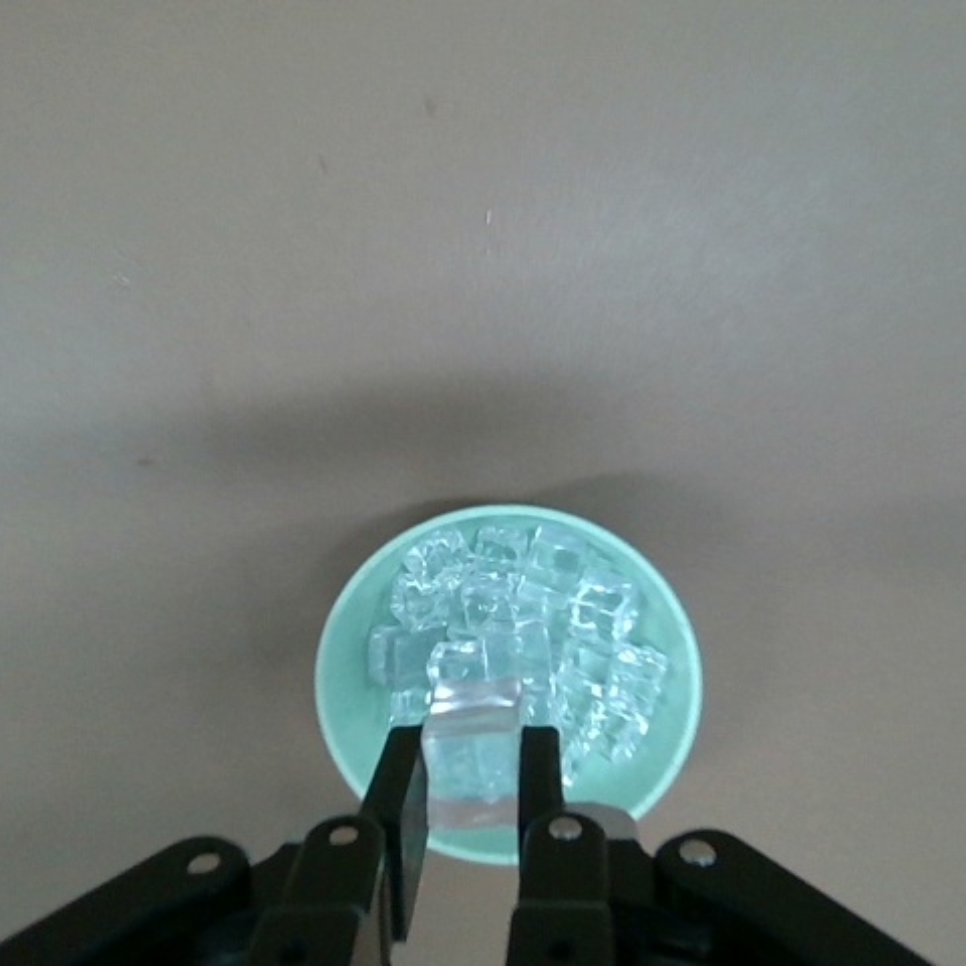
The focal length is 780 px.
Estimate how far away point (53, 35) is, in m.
0.279
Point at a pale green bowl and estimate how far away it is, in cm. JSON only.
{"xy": [351, 703], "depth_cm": 28.7}
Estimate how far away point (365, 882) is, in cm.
10.5
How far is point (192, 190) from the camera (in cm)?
28.9
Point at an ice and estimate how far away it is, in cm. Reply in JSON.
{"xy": [606, 602], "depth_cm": 28.9}
